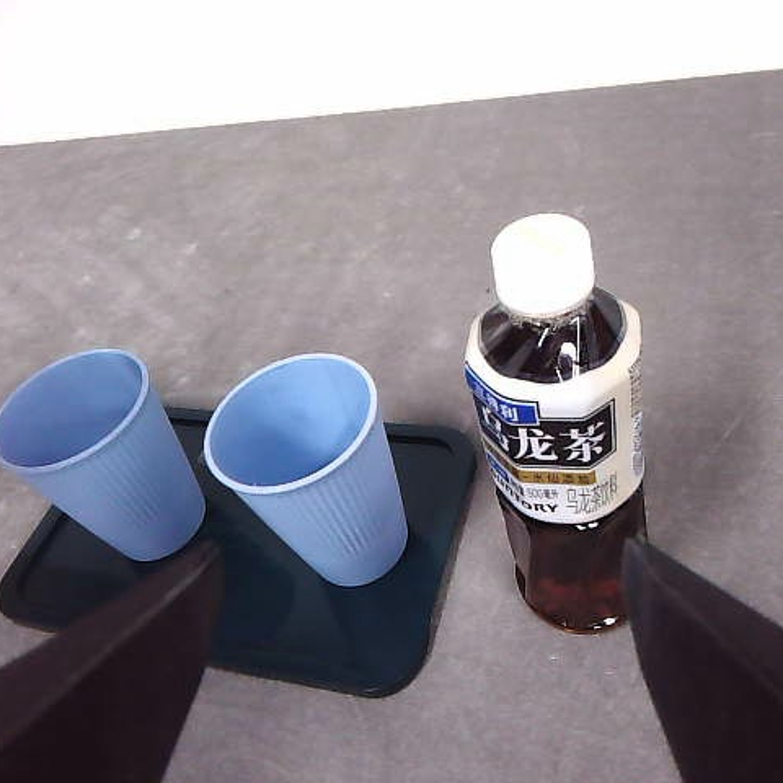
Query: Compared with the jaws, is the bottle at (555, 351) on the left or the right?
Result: right
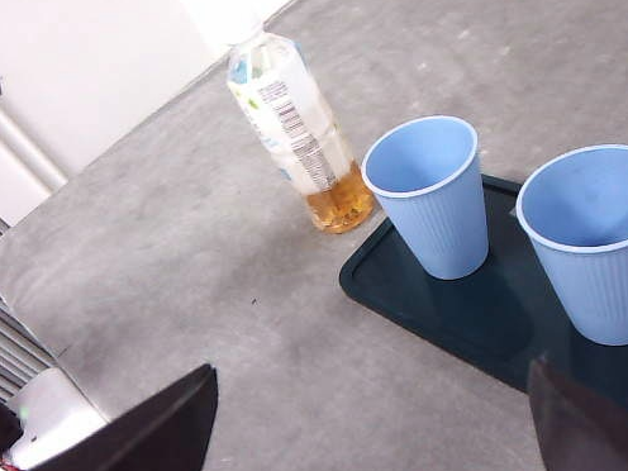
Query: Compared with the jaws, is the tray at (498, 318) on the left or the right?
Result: right
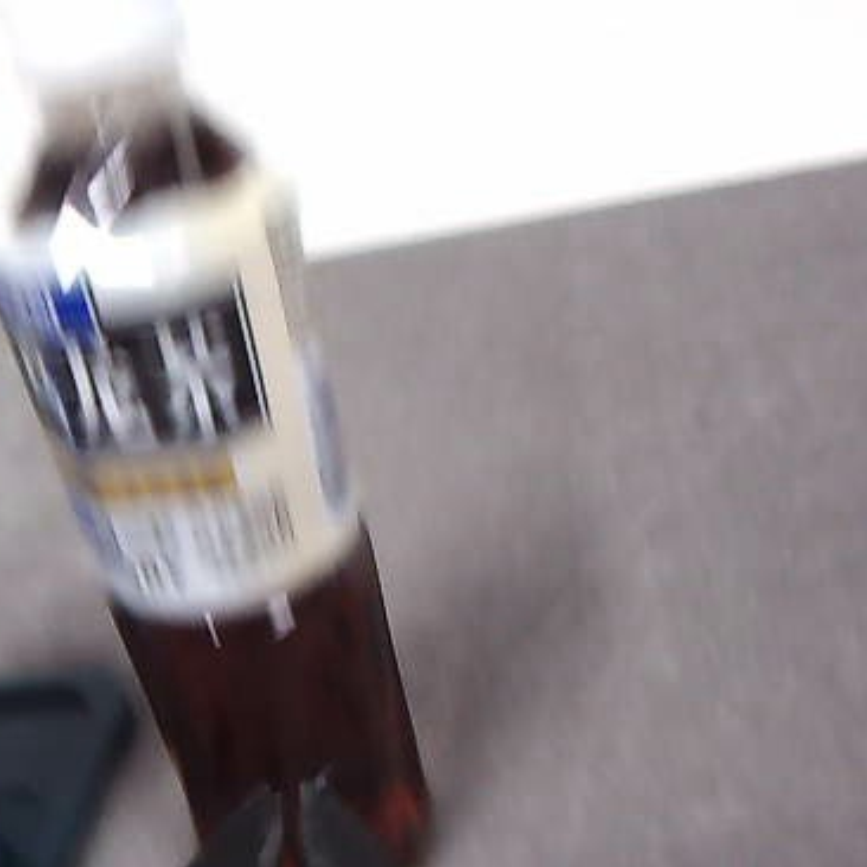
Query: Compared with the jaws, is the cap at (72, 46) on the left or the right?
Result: left
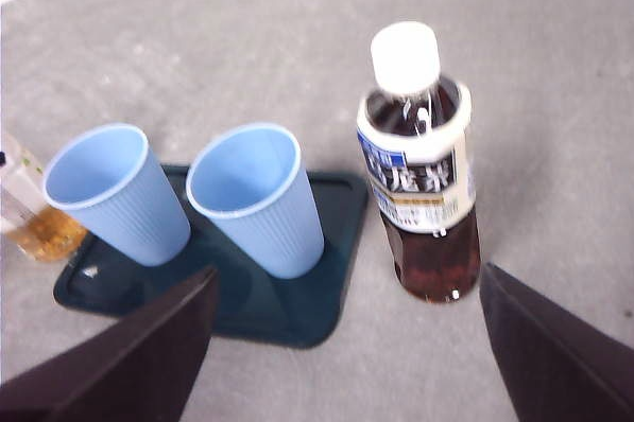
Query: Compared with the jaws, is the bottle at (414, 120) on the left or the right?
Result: right
